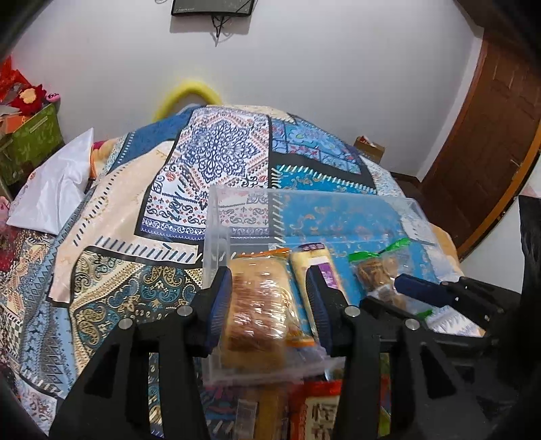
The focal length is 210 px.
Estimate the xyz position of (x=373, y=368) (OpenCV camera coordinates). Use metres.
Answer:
(0.031, 0.046, 0.046)

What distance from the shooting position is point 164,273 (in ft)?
0.66

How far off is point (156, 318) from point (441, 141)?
2.30 m

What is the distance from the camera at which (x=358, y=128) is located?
4.309 ft

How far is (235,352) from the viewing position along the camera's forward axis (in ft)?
0.36

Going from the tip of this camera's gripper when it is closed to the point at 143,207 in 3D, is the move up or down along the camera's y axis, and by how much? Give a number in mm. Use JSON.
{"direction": "up", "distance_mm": 49}

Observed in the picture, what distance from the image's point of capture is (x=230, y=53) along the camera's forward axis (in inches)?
32.59

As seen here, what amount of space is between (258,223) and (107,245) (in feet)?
0.61

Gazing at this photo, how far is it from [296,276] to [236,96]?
1141 mm

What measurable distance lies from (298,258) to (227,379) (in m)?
0.14

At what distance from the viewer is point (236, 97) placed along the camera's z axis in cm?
103.2

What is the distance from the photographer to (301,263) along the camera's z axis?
20.4 cm

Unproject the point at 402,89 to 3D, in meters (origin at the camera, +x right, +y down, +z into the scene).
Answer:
(0.960, -0.942, 1.070)

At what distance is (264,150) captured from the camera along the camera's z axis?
34.0cm

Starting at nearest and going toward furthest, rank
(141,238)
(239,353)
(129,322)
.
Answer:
(129,322) → (239,353) → (141,238)

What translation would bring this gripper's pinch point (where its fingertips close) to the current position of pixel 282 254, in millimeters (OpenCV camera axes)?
(12, 4, 93)

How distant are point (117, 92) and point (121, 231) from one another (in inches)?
46.50

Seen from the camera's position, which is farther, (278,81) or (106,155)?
(278,81)

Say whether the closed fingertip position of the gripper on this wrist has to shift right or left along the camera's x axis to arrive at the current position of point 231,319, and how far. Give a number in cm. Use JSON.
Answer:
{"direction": "left", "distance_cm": 2.6}

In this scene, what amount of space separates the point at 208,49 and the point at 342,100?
87.0 cm

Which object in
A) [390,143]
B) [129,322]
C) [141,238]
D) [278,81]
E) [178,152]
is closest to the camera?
[129,322]

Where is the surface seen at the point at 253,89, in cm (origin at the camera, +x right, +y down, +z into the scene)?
(-9.9, -73.4, 101.4)

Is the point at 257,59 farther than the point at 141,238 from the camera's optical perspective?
Yes

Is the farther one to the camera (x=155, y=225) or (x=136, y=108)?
(x=136, y=108)

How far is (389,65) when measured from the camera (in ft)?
3.06

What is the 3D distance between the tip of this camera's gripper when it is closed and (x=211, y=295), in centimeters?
4.9

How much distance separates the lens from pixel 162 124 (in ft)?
1.34
